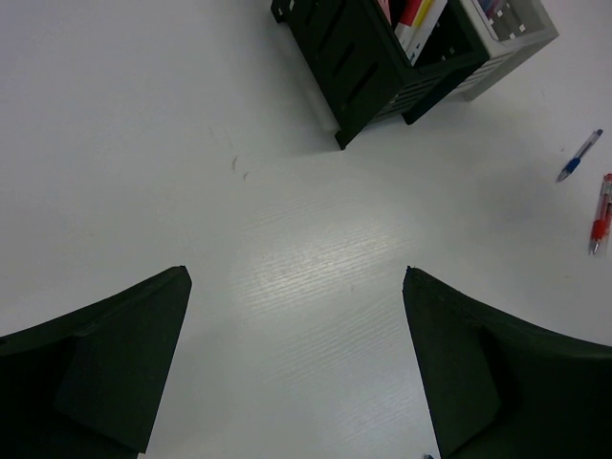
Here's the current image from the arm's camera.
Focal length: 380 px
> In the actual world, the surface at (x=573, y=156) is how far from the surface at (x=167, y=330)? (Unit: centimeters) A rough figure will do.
61 cm
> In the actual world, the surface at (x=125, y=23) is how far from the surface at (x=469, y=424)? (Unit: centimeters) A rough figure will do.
45 cm
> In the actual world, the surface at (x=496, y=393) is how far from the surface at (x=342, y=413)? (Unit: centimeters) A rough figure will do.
32 cm
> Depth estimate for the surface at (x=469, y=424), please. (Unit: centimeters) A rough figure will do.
9 cm
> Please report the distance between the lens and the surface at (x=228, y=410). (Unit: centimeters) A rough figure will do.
33 cm
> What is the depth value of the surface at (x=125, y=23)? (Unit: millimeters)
377 mm
